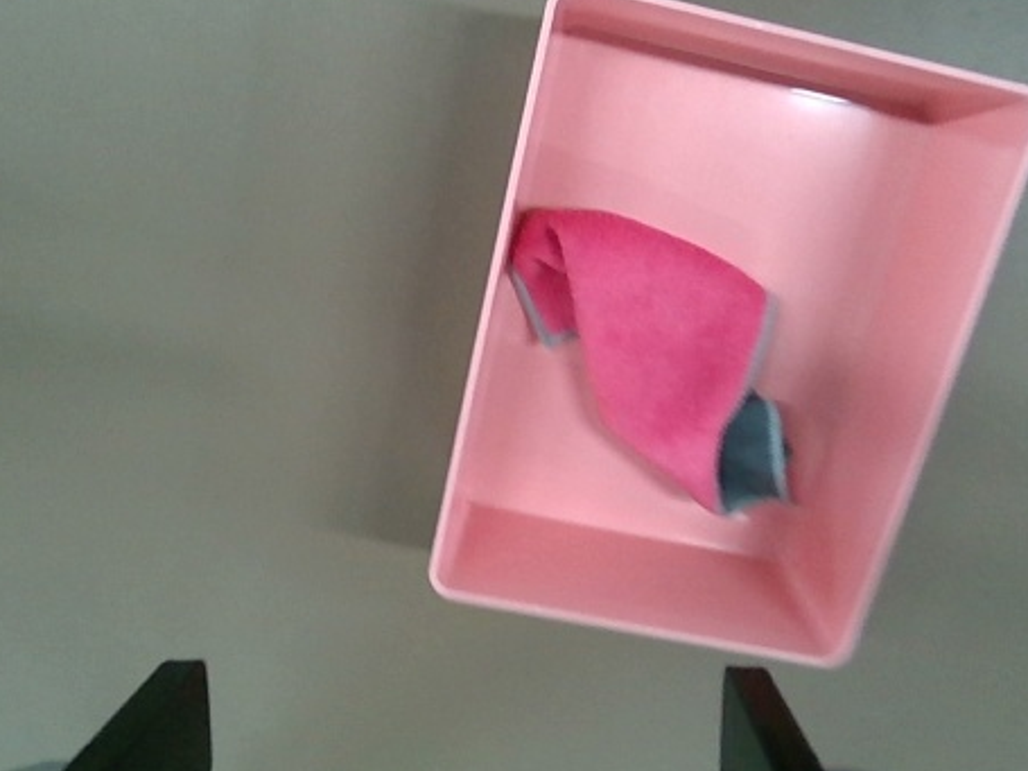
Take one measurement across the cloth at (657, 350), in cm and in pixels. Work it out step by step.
Real size: about 12.0 cm
Edge pixels: (601, 424), (726, 262)
Apparent size = sqrt((726 - 601)^2 + (424 - 262)^2) = 205 px
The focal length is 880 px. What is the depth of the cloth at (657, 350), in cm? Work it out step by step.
Depth = focal length * real size / apparent size = 880 * 12.0 / 205 = 51.5 cm
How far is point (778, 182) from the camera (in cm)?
51.4
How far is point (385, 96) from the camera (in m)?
0.498
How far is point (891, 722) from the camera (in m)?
0.627
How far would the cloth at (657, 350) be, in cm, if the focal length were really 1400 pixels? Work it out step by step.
Depth = focal length * real size / apparent size = 1400 * 12.0 / 205 = 82.0 cm
